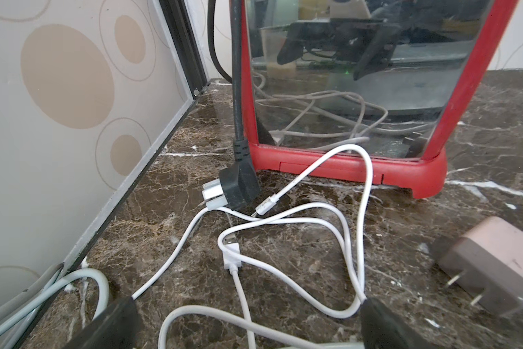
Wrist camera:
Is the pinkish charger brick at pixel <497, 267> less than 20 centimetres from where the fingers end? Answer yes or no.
Yes
